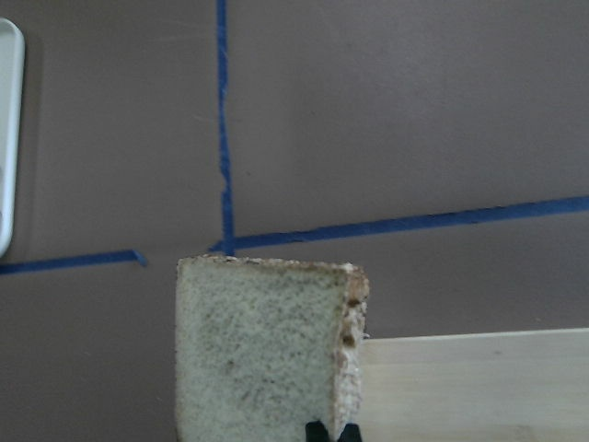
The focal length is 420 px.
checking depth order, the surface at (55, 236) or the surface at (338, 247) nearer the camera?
the surface at (338, 247)

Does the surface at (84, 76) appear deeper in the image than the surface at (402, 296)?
yes

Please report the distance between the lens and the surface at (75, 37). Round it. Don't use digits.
forty-two centimetres

